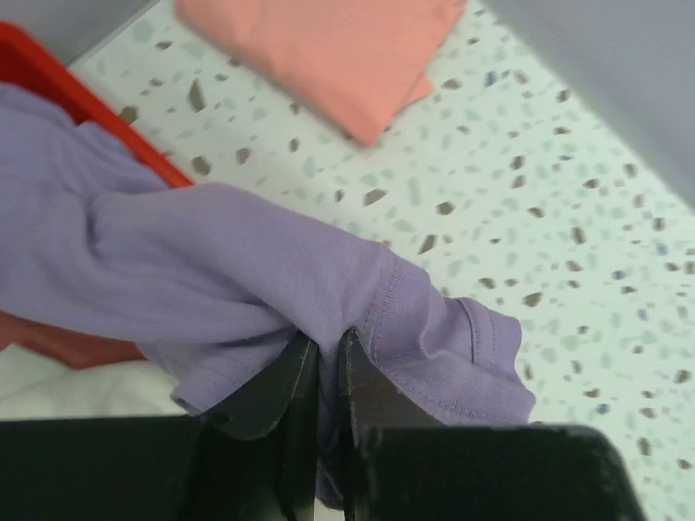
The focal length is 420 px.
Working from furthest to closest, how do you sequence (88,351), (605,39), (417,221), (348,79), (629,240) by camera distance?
(629,240), (605,39), (417,221), (348,79), (88,351)

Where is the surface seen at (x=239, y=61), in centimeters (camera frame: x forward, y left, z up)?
(41.2, 11.3, 19.9)

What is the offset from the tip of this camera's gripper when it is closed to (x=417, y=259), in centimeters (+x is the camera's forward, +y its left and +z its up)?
(28.6, -7.3, 2.9)

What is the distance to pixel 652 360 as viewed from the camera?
49.9cm

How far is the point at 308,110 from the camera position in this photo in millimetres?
424

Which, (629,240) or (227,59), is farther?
(629,240)

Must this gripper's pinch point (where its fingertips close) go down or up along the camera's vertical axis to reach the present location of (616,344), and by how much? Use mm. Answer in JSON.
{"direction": "down", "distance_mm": 69}

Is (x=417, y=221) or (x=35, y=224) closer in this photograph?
(x=35, y=224)

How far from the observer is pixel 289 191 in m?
0.407

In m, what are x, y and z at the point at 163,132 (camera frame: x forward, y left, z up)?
(0.383, 0.174, 0.119)

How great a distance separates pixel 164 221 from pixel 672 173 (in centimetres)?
64.5

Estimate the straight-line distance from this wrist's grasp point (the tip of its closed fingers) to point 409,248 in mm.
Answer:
295

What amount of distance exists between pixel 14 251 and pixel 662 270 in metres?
0.629

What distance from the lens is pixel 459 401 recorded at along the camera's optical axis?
143mm

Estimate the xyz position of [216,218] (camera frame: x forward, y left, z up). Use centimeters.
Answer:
(12.7, 4.1, 1.4)

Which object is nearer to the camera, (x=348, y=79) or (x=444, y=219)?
(x=348, y=79)

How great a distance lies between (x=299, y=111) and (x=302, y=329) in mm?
345

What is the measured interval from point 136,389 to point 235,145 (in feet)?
0.753

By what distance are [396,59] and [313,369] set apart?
392 mm

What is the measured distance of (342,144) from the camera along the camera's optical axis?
0.429 meters

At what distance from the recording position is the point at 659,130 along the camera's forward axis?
20.69 inches

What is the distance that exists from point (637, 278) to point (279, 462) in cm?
57.0

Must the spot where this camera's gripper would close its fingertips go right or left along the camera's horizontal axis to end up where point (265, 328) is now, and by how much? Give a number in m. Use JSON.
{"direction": "left", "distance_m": 0.019}

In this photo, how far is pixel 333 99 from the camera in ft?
1.337

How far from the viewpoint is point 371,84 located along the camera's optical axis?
41.2 cm

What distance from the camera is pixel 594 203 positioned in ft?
1.668

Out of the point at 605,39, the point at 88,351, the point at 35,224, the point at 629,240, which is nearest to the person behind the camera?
the point at 35,224
